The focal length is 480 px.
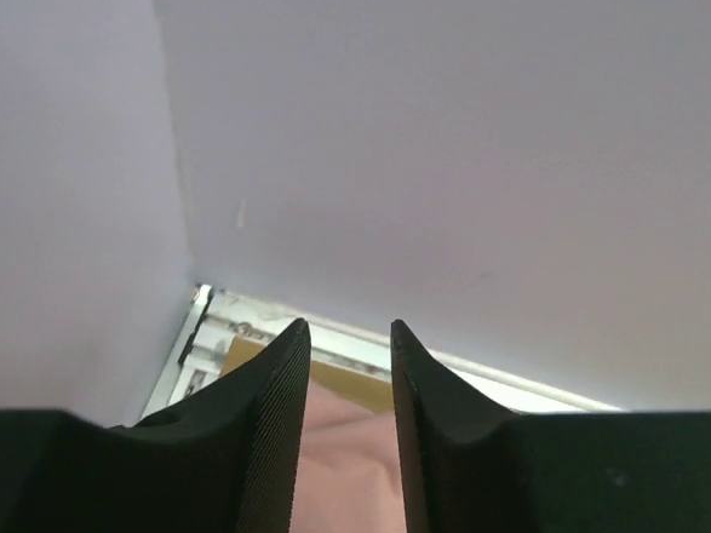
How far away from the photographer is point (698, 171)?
8.20 inches

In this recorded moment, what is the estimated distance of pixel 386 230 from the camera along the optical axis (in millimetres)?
302

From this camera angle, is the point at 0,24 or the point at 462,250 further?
the point at 462,250

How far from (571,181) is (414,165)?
0.256 ft

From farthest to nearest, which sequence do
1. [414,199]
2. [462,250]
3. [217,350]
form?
[217,350] > [462,250] > [414,199]

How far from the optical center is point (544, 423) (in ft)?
0.107

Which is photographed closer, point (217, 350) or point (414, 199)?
point (414, 199)

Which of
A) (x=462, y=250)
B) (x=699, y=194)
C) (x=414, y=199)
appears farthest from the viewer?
(x=462, y=250)

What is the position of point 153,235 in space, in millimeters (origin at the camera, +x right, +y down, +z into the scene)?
(-124, -19, 293)

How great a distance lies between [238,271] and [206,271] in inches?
1.21

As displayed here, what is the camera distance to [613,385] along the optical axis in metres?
0.409

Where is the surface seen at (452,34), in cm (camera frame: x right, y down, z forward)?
(3.8, -9.1, 18.4)

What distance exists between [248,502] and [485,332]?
0.337 metres

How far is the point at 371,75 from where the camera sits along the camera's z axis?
0.209 metres

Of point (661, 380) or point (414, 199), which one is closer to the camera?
point (414, 199)

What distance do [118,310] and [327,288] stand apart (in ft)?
0.520

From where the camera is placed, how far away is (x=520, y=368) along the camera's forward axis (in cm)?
42.4

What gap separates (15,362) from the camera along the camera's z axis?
190 millimetres

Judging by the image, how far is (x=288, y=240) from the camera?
0.338 meters

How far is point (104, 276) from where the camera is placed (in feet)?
0.805

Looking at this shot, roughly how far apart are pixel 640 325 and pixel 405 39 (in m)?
0.257

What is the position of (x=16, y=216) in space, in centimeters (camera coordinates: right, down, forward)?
(-11.4, -1.7, 16.1)

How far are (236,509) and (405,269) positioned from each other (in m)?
0.277
